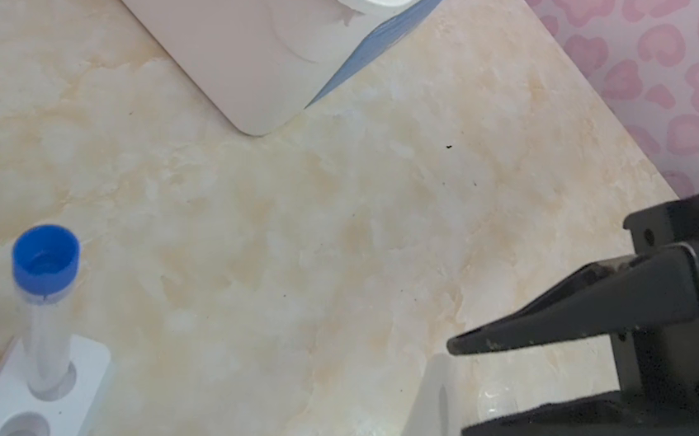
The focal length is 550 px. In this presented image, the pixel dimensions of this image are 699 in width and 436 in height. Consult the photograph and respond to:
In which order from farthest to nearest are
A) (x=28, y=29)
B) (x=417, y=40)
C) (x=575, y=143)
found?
1. (x=575, y=143)
2. (x=417, y=40)
3. (x=28, y=29)

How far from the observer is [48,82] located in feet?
1.179

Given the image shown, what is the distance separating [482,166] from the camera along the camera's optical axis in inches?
20.68

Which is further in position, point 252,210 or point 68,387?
point 252,210

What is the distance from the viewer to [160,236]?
353mm

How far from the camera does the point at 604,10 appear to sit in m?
0.713

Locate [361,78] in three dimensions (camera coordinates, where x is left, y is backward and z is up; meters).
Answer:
(-0.012, -0.495, 0.119)

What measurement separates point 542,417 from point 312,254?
0.733 feet

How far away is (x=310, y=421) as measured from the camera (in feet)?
1.155

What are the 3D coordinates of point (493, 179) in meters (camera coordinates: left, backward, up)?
(-0.141, -0.526, 0.036)

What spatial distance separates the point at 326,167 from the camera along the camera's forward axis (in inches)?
17.07

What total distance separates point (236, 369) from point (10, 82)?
20.7cm

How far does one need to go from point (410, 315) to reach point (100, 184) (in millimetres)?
221

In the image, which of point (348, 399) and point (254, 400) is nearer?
point (254, 400)

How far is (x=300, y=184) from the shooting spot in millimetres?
417

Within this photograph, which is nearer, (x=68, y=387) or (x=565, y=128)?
(x=68, y=387)

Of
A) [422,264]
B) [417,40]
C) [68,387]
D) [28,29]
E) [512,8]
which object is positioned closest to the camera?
[68,387]

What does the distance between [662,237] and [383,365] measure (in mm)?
232

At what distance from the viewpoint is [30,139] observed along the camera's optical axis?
341mm

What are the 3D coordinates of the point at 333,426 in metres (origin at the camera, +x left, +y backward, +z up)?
(0.007, -0.357, -0.117)

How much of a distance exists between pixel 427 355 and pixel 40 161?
0.892 ft

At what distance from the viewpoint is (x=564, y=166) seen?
594mm

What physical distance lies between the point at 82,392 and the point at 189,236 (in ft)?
0.388
